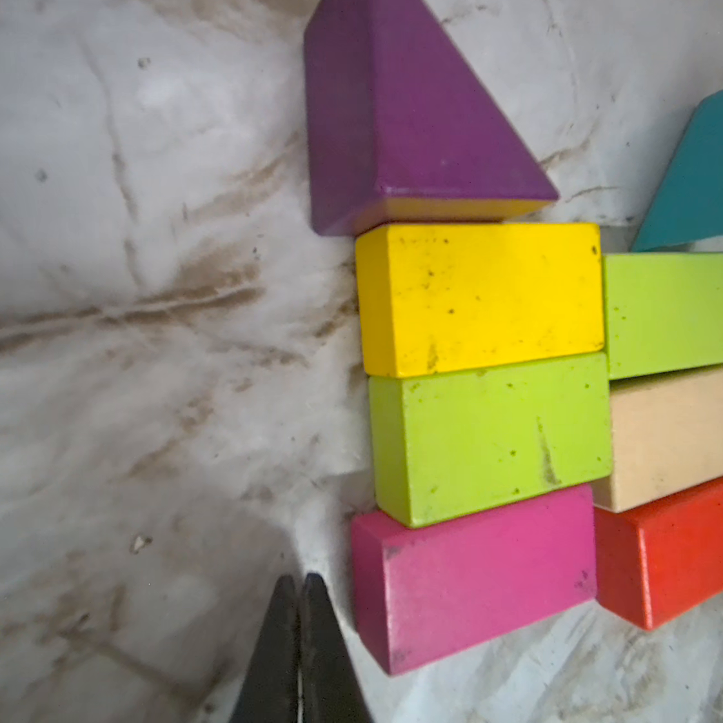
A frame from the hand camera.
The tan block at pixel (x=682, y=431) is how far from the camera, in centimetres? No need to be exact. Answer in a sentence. The camera sees the tan block at pixel (x=682, y=431) at a depth of 12 cm.
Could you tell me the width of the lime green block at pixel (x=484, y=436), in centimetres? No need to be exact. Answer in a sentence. The physical width of the lime green block at pixel (x=484, y=436) comes out to 3 cm.
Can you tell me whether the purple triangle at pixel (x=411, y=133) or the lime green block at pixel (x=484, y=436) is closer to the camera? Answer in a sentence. From the camera's viewpoint, the closer of the purple triangle at pixel (x=411, y=133) and the lime green block at pixel (x=484, y=436) is the purple triangle.
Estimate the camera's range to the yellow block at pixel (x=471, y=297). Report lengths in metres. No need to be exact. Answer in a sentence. The depth of the yellow block at pixel (x=471, y=297) is 0.09 m.
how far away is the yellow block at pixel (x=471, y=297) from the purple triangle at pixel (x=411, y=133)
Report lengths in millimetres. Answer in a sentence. The purple triangle at pixel (x=411, y=133) and the yellow block at pixel (x=471, y=297) are 37 mm apart.
